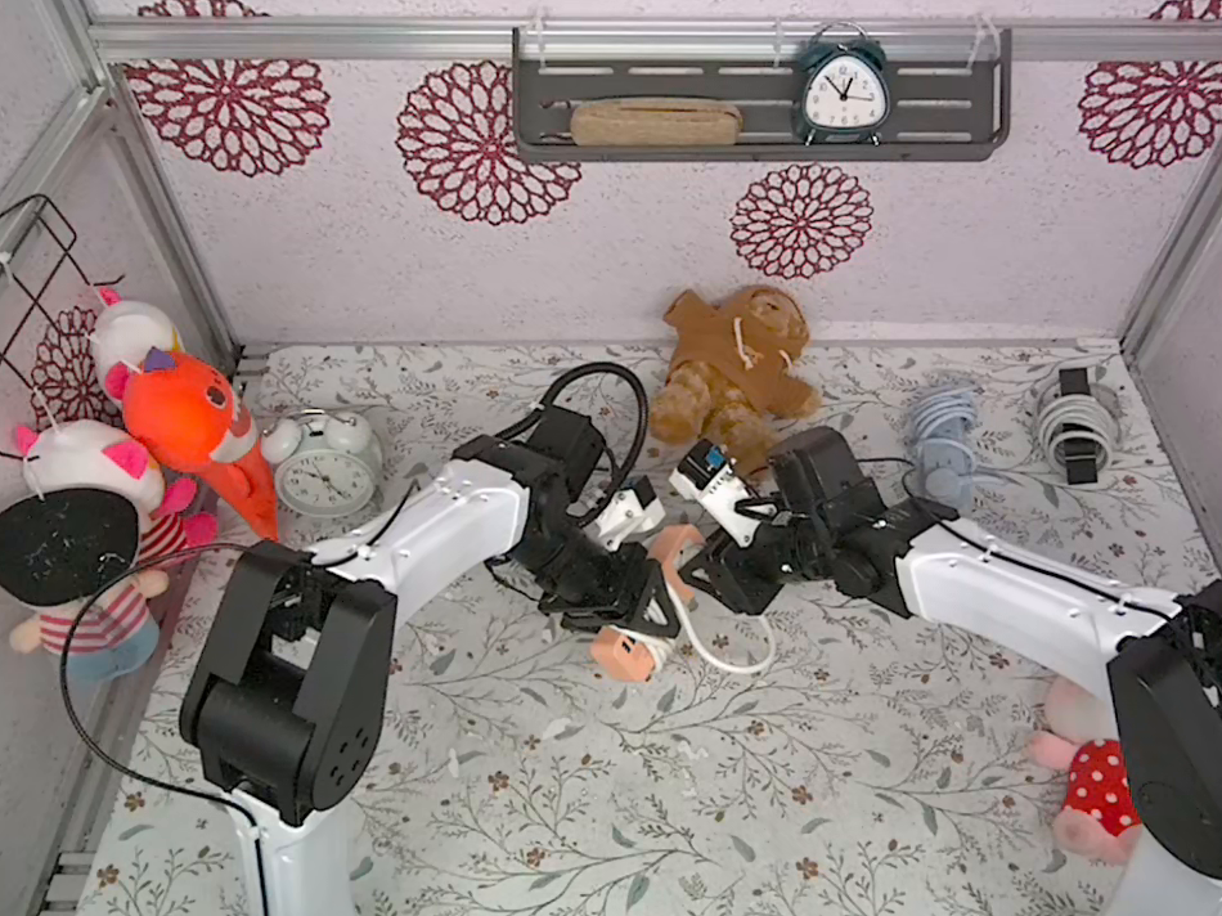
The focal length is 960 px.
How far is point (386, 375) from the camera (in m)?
1.216
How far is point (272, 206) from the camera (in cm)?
111.5
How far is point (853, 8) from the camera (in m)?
0.946
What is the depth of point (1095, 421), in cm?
106.9
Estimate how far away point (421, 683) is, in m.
0.948
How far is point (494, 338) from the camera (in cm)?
125.5
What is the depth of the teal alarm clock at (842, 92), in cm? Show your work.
Real size ≈ 9.6 cm
Endpoints: (842, 40), (842, 143)
Size in the image = 143 - 40 = 103 px
Depth = focal length · real size / size in the image = 960 · 9.6 / 103 = 89.5 cm
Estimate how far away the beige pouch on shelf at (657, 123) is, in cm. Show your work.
Real size ≈ 16.4 cm
Endpoints: (570, 123), (744, 123)
Size in the image = 744 - 570 = 174 px
Depth = focal length · real size / size in the image = 960 · 16.4 / 174 = 90.5 cm
